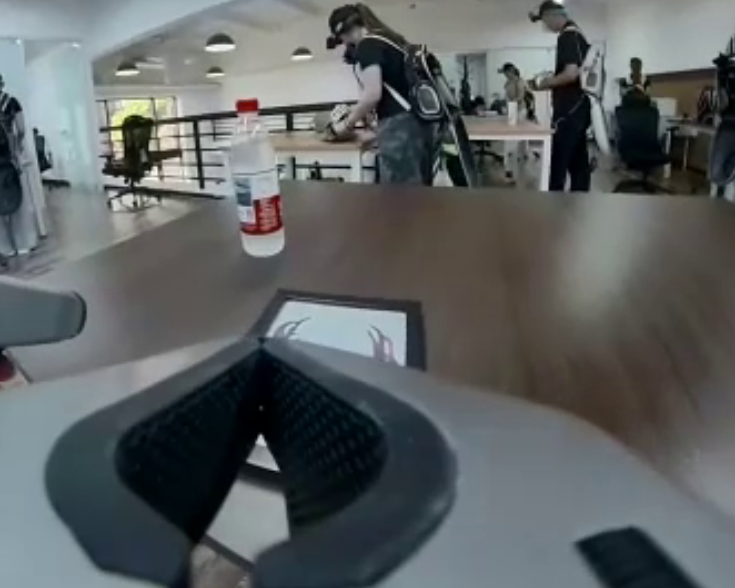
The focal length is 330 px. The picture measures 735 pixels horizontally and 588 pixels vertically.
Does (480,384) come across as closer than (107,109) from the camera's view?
Yes

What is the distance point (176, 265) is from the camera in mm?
431

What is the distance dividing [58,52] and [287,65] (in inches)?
137.16

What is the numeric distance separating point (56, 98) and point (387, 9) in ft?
17.259

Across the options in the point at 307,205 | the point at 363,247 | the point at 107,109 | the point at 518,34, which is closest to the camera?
the point at 363,247

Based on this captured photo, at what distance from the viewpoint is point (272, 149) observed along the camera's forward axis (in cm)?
41.0

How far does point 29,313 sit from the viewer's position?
91 millimetres

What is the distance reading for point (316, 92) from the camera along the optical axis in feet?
13.350

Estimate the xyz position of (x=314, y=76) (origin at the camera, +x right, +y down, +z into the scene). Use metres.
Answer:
(-0.615, -2.972, 3.956)

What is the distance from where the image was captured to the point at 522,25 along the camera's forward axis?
3.677m

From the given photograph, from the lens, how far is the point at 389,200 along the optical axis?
70.0cm

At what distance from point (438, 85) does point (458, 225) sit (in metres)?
1.202

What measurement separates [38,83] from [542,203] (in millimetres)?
6086

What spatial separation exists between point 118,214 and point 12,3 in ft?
10.190

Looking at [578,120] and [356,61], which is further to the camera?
[578,120]

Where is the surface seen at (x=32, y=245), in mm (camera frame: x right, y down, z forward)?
(-2873, -196, 2026)

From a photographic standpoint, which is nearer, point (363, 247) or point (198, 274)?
point (198, 274)

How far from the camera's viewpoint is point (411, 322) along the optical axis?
1.100 feet

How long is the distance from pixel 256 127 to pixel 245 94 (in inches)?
184.82

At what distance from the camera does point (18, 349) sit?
240 mm

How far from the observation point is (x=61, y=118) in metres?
3.054

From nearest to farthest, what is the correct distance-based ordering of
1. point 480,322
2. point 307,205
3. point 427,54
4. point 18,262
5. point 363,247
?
1. point 480,322
2. point 363,247
3. point 307,205
4. point 427,54
5. point 18,262

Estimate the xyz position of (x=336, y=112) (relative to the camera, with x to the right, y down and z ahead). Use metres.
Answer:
(-0.136, -1.005, 1.697)
